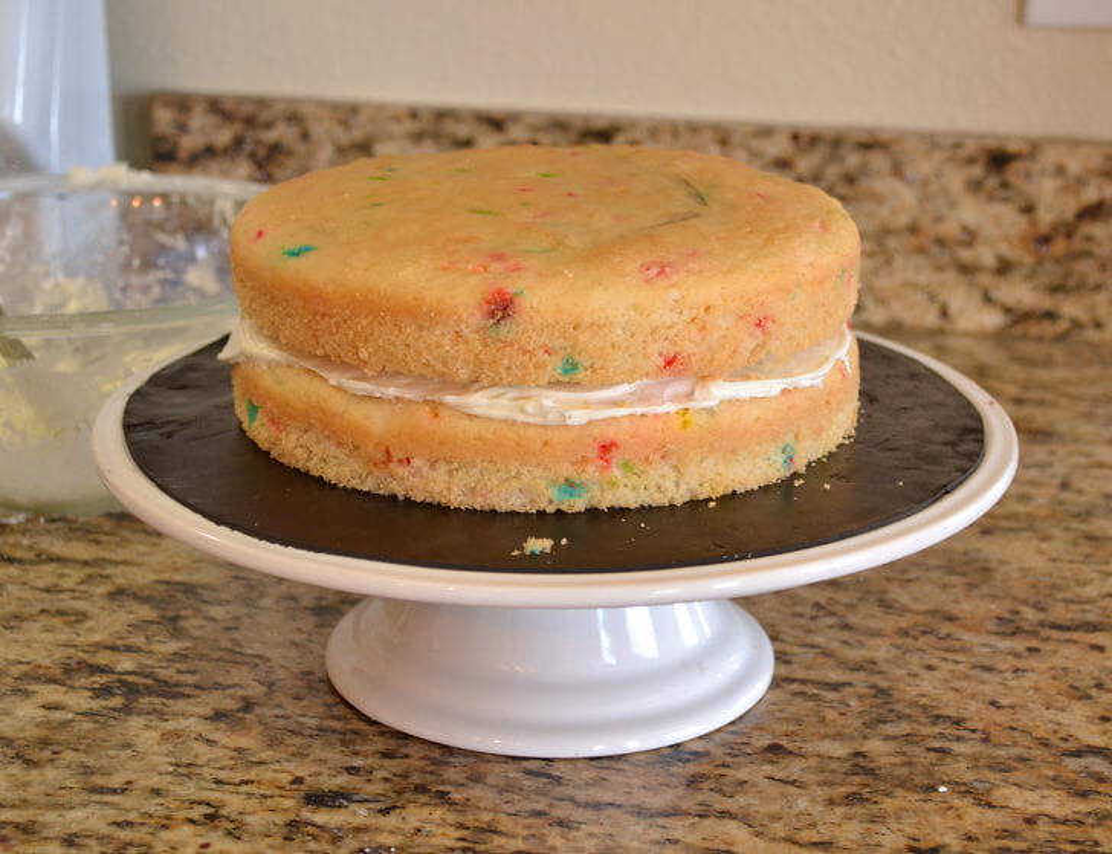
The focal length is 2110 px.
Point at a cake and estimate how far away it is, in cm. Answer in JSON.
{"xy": [544, 324], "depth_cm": 65.7}
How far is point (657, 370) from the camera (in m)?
0.669
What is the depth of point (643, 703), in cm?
71.7
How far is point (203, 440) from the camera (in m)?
0.729
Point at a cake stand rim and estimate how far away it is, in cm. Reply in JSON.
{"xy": [573, 584], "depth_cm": 62.0}
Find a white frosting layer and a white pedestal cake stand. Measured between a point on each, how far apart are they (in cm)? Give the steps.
White frosting layer: pixel (559, 394), depth: about 67.1 cm
White pedestal cake stand: pixel (559, 619), depth: about 71.7 cm
Gap across the image: about 7.6 cm
Depth gap = 71.7 - 67.1 = 4.6 cm
Straight-line distance = sqrt(gap across the image^2 + depth gap^2) = sqrt(7.6^2 + 4.6^2) = 8.9 cm
